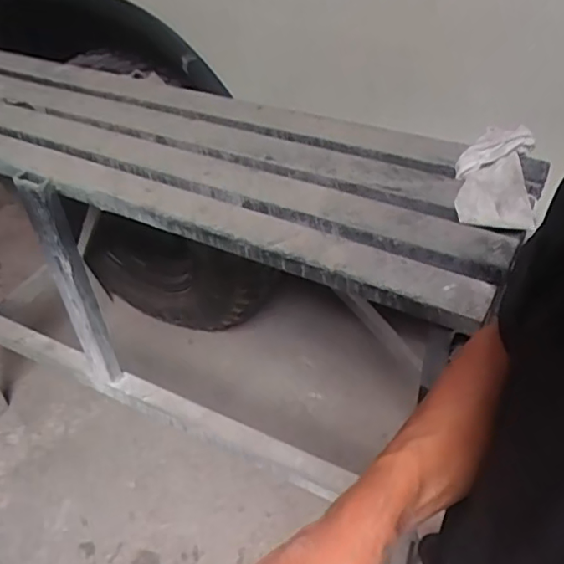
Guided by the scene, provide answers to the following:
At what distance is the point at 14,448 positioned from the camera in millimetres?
1505

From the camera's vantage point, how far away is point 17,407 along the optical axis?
157.1cm

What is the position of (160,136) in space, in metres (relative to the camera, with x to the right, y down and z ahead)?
(-0.173, -0.206, 0.802)

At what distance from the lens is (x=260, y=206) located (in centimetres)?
67.4

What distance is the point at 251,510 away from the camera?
1.341 meters

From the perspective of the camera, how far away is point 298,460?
851 mm

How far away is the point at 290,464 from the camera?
85.3 cm

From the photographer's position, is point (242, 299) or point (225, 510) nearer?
point (225, 510)

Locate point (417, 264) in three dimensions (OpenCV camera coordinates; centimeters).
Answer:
(13.9, -1.9, 58.0)

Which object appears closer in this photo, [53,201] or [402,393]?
[53,201]

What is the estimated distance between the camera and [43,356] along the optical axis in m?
1.062

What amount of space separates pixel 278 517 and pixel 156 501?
0.309 metres

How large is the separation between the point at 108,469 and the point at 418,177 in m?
1.160

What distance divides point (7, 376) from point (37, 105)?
1.136 metres

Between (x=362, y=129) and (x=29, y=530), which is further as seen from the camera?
(x=29, y=530)

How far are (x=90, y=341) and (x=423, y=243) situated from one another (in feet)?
1.939

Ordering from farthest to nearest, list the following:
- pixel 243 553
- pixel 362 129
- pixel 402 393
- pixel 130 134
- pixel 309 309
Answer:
pixel 309 309 → pixel 402 393 → pixel 243 553 → pixel 130 134 → pixel 362 129

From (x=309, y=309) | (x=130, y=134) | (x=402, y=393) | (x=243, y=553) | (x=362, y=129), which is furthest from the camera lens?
(x=309, y=309)

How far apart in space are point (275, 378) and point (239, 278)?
32.1 cm

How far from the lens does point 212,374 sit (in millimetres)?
1720

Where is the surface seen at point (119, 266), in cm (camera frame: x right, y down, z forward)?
(-47.8, -4.6, 166.0)

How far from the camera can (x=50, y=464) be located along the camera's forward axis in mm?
1489

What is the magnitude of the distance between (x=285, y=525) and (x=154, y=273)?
0.786 m
